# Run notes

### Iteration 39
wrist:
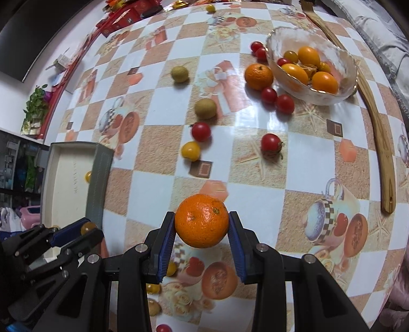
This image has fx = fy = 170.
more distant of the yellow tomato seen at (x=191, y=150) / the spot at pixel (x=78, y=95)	the spot at pixel (x=78, y=95)
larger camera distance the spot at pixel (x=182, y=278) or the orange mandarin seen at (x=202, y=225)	the spot at pixel (x=182, y=278)

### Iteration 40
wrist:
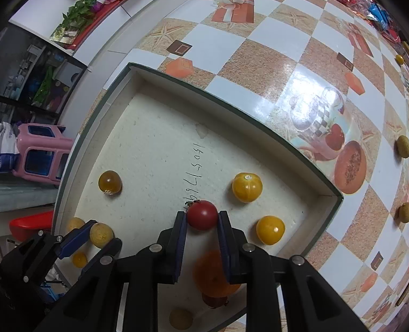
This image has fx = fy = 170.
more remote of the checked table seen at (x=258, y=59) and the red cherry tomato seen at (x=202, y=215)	the checked table
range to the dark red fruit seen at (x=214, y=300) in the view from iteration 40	105 mm
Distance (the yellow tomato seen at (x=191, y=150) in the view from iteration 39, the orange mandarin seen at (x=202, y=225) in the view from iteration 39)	102 mm
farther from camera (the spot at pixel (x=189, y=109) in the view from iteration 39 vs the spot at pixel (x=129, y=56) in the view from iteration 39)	the spot at pixel (x=129, y=56) in the view from iteration 39
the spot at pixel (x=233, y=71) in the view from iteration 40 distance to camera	141 mm
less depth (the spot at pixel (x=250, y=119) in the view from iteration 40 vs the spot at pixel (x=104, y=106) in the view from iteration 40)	the spot at pixel (x=250, y=119) in the view from iteration 40
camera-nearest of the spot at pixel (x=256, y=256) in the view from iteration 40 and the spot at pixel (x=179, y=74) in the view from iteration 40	the spot at pixel (x=256, y=256) in the view from iteration 40
